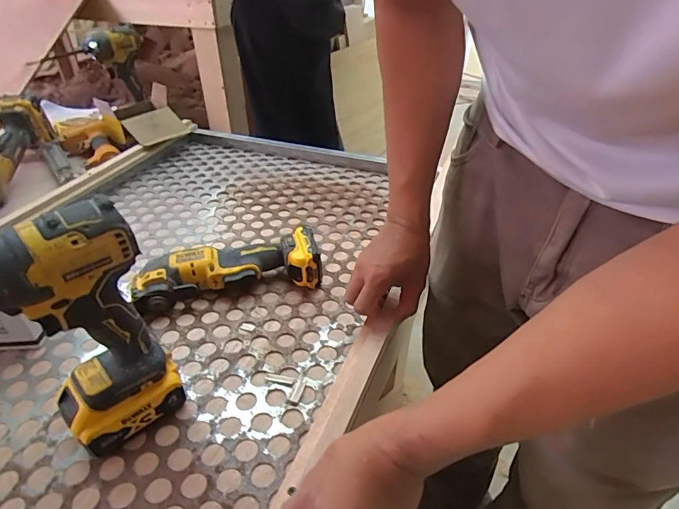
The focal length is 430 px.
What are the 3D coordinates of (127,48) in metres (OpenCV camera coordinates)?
(-0.515, -0.497, 1.068)

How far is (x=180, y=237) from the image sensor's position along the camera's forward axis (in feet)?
2.508

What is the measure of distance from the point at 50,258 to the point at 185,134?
824 millimetres

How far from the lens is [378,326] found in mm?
520

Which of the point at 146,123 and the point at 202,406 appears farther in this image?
the point at 146,123

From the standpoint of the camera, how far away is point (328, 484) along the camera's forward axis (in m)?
0.295

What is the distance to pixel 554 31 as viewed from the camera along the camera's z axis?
0.227m

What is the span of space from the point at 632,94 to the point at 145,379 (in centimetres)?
45.7

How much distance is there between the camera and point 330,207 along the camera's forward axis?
2.748 feet

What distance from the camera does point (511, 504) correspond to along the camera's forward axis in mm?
566

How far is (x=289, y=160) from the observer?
100.4 cm

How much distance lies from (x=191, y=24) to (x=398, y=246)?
1.453 meters

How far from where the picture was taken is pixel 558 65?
9.67 inches

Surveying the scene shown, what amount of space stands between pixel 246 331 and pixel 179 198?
42.0 cm

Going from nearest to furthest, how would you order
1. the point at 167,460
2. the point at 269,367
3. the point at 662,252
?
the point at 662,252 → the point at 167,460 → the point at 269,367

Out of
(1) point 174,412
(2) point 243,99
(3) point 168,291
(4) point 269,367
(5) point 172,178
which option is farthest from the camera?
(2) point 243,99

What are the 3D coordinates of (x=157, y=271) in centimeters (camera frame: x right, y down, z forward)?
(-25.6, 2.6, 59.8)

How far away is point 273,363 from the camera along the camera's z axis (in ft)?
1.733

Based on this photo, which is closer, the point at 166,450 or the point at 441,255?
the point at 166,450

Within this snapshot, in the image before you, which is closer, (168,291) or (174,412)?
(174,412)

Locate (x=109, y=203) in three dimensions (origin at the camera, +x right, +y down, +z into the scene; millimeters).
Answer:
(-191, -41, 357)

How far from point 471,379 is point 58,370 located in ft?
1.648

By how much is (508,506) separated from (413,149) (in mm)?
502
